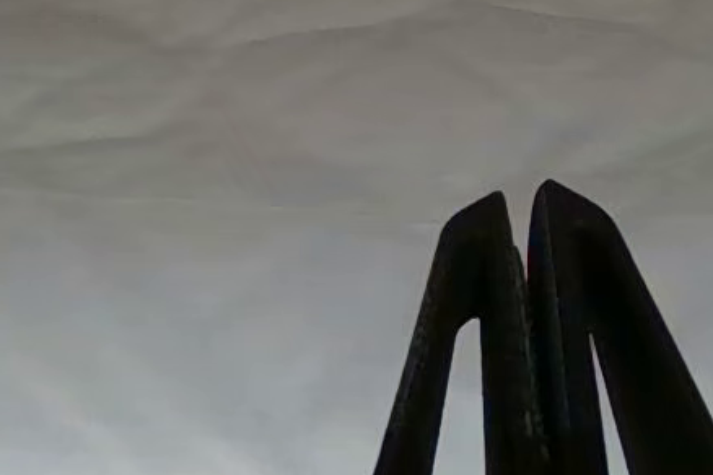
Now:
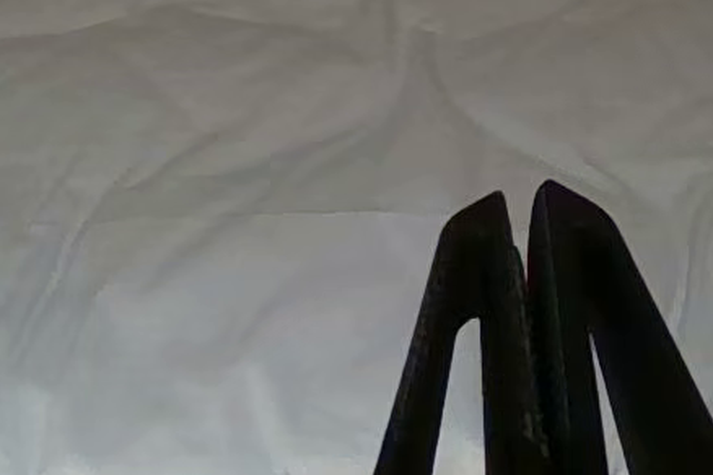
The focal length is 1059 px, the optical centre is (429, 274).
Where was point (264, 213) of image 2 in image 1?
[661, 213]
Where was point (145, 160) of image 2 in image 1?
[513, 157]
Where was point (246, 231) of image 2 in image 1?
[649, 231]
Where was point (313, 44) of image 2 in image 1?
[638, 39]
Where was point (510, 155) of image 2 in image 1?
out of view
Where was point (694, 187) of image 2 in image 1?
out of view
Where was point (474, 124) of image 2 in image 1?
out of view
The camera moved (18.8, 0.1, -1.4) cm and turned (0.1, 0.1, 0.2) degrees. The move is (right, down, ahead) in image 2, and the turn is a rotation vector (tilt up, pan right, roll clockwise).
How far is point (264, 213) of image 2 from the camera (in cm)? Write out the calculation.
Match in image 1: (661, 213)
Lens distortion: small
With the camera's turn undone = (661, 213) rotated by (-0.1, -0.1, -0.2) degrees = (659, 214)
Shift in x = 659 − 264 = 395 px
Pixels from centre = 659 − 429 = 230 px
Depth = (focal length × move right − pixels from centre × move ahead) / shift = (1059 × 18.8 − 230 × (-1.4)) / 395 = (19909.2 − (-322)) / 395 = 20231.2 / 395 = 51.2 cm
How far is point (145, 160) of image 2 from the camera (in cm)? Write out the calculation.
Match in image 1: (513, 157)
Lens distortion: small
With the camera's turn undone = (513, 157) rotated by (-0.1, -0.1, -0.2) degrees = (511, 159)
Shift in x = 511 − 145 = 366 px
Pixels from centre = 511 − 429 = 82 px
Depth = (focal length × move right − pixels from centre × move ahead) / shift = (1059 × 18.8 − 82 × (-1.4)) / 366 = (19909.2 − (-114.8)) / 366 = 20024 / 366 = 54.7 cm
